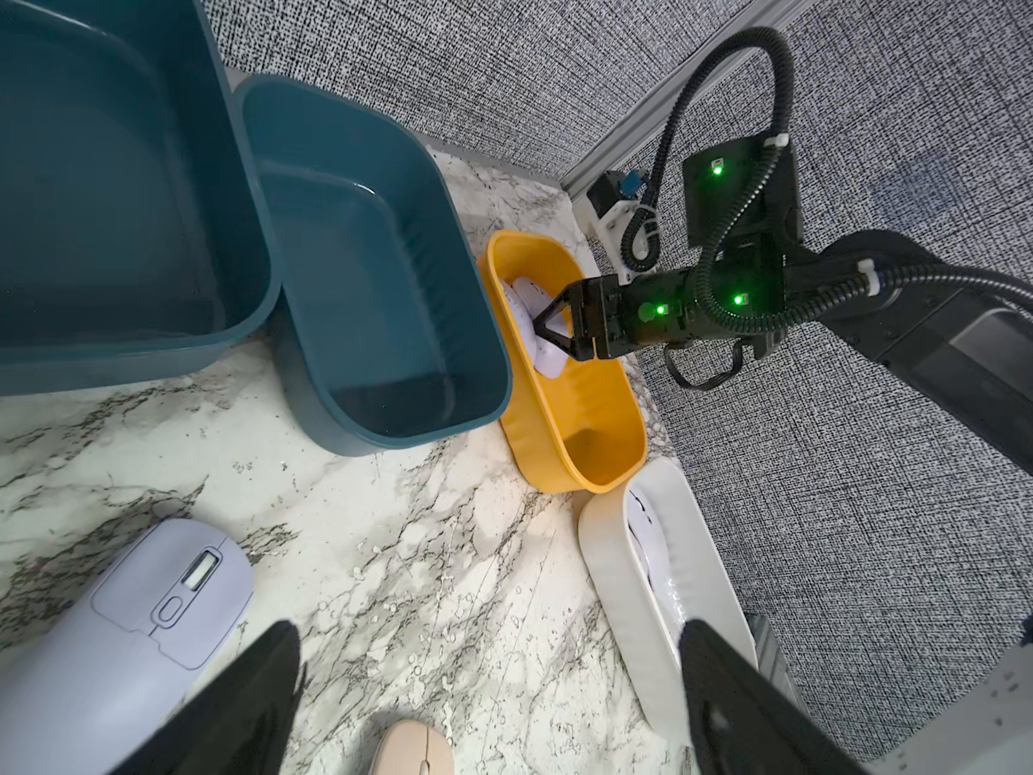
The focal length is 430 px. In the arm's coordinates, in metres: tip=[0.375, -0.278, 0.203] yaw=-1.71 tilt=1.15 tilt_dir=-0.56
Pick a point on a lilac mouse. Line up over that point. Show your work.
Lilac mouse: at (117, 638)
Going straight down, the gripper lands at: (231, 651)
Error right in the image ≈ -0.051 m
Error up in the image ≈ 0.004 m
Image right, in the arm's axes = (cos(yaw), sin(yaw)) = (cos(-1.71), sin(-1.71)) = (-0.139, -0.990)
Image up, in the arm's axes = (-sin(yaw), cos(yaw)) = (0.990, -0.139)
Move = error right × image right + error up × image up = -0.051 × (-0.139, -0.990) + 0.004 × (0.990, -0.139) = (0.011, 0.050) m
Target = tip + move = (0.375, -0.278) + (0.011, 0.050) = (0.386, -0.228) m
Length of the move = √(0.011² + 0.050²) = 0.051 m
Lined up before moving (within 0.02 m)? 0.051 ≥ 0.02, so no
